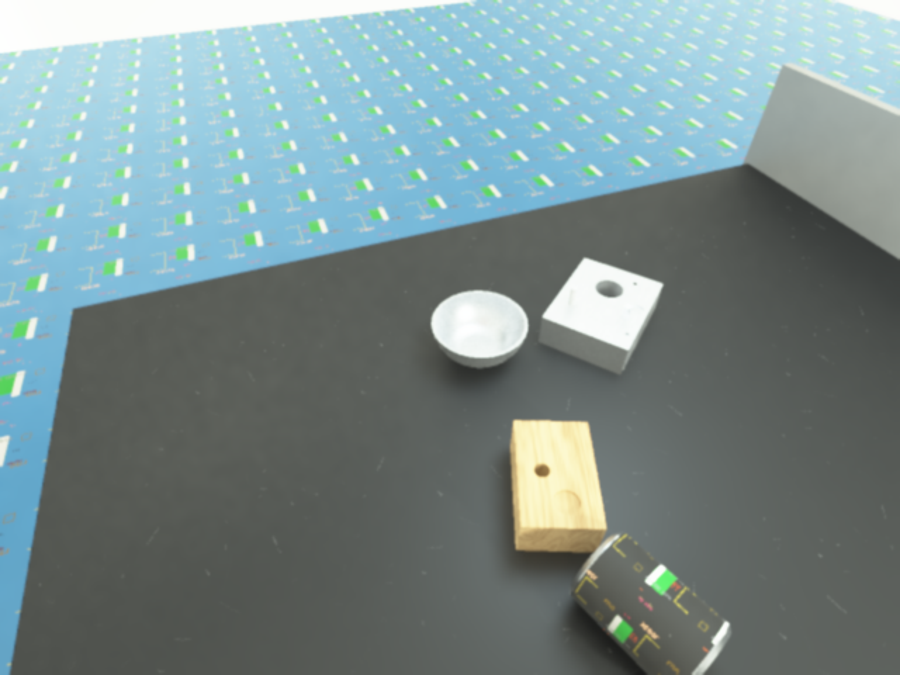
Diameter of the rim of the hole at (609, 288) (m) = 0.039
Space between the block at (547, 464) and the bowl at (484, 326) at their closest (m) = 0.096
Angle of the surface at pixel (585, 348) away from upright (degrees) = 0
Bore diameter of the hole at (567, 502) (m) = 0.026
